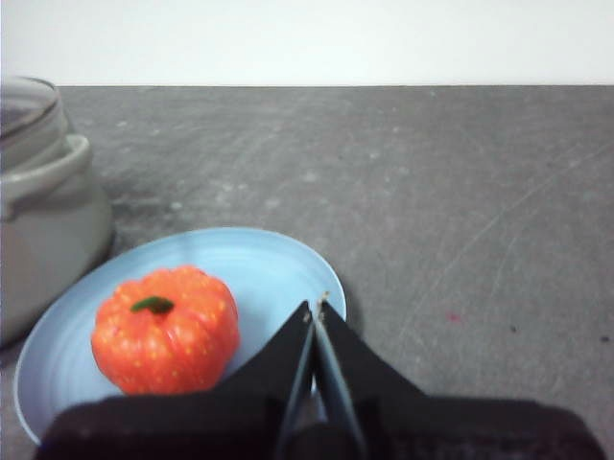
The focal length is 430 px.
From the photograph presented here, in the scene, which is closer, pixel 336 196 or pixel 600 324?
pixel 600 324

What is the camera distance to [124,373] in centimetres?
22.2

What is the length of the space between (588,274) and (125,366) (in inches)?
12.28

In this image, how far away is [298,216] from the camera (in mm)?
413

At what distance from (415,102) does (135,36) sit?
0.53m

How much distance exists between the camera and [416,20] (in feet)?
2.20

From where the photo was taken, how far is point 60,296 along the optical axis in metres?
0.30

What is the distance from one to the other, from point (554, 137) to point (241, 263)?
0.40 meters

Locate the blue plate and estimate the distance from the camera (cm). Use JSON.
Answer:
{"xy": [270, 267], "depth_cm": 33.9}

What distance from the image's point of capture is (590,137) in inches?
19.64

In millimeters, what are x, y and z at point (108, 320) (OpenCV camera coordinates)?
(-112, 50, 237)

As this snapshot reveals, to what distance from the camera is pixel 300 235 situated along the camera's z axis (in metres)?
0.39

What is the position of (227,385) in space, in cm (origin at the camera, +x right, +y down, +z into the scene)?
(-1.7, 3.0, 8.3)

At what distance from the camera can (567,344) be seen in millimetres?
267

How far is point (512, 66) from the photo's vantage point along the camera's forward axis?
671mm

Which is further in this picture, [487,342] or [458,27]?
[458,27]

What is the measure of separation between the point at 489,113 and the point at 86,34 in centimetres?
74.2

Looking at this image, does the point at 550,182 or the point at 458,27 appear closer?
the point at 550,182

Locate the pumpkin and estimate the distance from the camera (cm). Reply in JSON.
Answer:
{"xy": [164, 328], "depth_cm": 22.9}
